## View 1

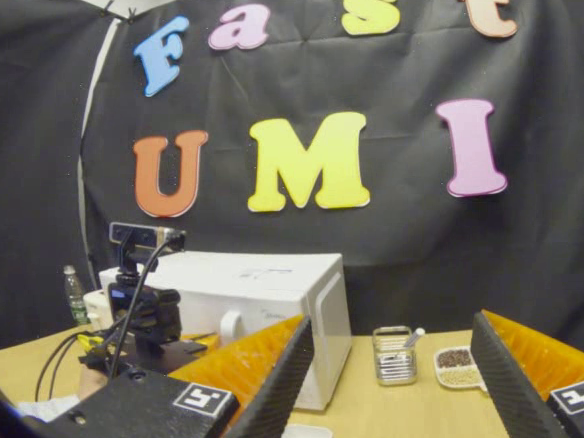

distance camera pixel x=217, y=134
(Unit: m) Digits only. 0.981
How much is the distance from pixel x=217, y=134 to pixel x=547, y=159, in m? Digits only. 0.995
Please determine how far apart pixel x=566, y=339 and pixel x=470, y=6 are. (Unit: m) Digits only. 1.266
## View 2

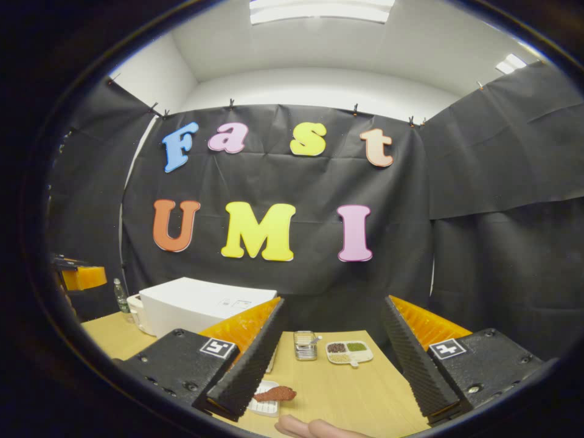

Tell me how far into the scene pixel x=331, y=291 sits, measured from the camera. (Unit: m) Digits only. 0.850
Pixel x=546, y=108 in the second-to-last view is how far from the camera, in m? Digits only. 0.643
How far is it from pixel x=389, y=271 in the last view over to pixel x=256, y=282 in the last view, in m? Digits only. 0.658
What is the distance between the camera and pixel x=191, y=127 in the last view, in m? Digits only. 0.991
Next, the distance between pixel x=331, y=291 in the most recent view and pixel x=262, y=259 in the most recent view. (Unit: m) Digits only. 0.366
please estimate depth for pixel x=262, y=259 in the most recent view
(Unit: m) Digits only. 0.910
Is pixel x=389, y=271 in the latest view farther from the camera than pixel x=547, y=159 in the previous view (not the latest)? Yes
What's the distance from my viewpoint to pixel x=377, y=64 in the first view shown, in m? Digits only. 0.831
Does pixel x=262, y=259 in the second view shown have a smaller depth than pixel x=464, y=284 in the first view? No
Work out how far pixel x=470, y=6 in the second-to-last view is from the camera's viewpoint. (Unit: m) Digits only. 0.707
